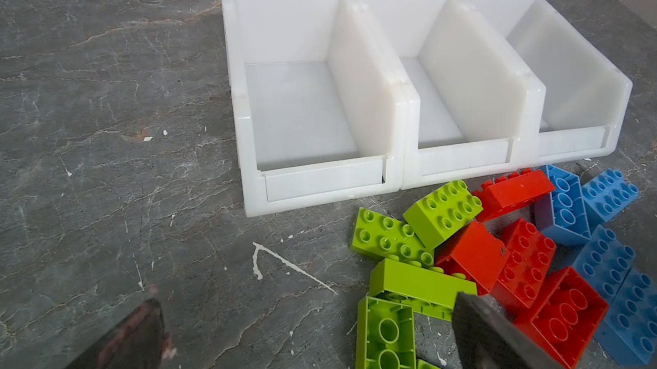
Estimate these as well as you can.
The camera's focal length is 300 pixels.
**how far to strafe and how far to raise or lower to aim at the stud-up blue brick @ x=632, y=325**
right by 23.6 cm, down by 11.8 cm

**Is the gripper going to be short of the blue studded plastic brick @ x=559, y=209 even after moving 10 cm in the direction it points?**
yes

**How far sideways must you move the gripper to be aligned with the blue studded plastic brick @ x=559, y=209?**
right by 21.9 cm

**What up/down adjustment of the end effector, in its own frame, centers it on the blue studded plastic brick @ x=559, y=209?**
down by 7.4 cm

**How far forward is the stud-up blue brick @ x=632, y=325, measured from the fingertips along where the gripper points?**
about 7.7 cm

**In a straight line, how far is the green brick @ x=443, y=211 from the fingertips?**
about 17.2 cm

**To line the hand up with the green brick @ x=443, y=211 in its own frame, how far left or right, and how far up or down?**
right by 10.4 cm, down by 5.6 cm

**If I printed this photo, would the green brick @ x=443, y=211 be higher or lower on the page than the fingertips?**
higher

